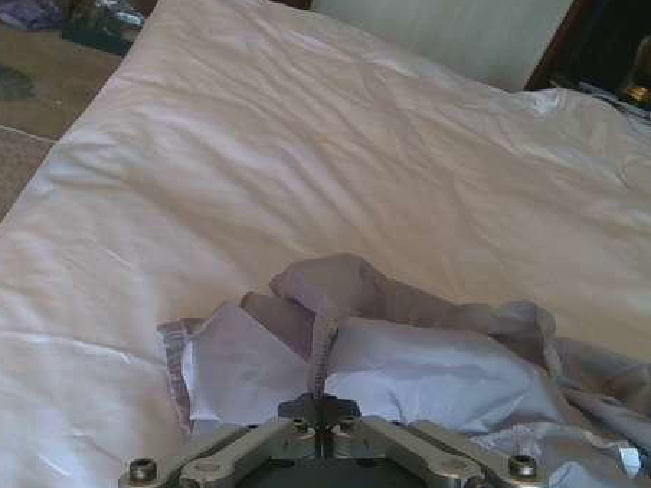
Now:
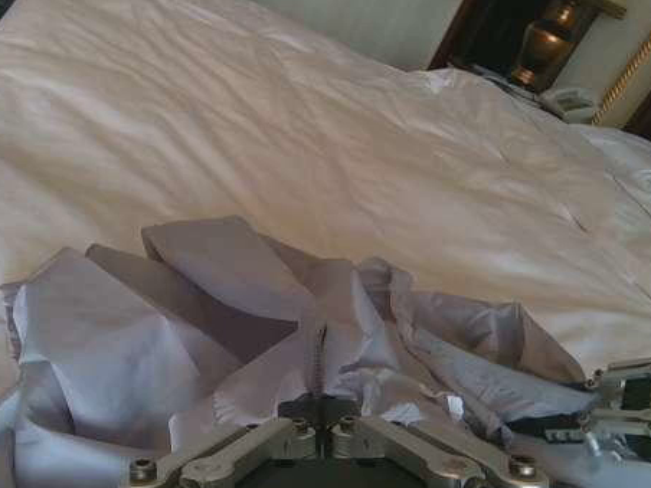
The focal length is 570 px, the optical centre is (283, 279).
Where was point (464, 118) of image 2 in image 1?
[577, 141]
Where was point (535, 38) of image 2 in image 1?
[650, 52]
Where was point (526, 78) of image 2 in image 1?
[639, 95]
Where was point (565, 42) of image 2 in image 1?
out of view
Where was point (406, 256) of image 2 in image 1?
[533, 294]
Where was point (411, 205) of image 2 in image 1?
[533, 238]
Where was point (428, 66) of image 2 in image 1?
[526, 85]
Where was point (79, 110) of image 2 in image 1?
[208, 144]
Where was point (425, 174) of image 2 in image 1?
[545, 205]
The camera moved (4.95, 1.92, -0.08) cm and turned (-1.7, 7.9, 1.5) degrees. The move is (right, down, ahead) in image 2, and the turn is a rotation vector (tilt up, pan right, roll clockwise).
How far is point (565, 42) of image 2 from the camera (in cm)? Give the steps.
Same point in image 1: out of view, so can't triangulate
Depth ≈ 245.7 cm
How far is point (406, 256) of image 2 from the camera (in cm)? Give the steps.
Same point in image 1: (533, 294)
Lens distortion: small
Corrected for the turn = (533, 294) rotated by (1.7, -7.9, -1.5) degrees = (444, 272)
Shift in x = 444 - 406 = 38 px
Pixels from centre = 444 - 283 = 161 px
Depth = (focal length * move right - pixels from centre * move ahead) / shift = (570 * 4.95 - 161 * (-0.08)) / 38 = (2821.5 - (-12.88)) / 38 = 2834.38 / 38 = 74.6 cm
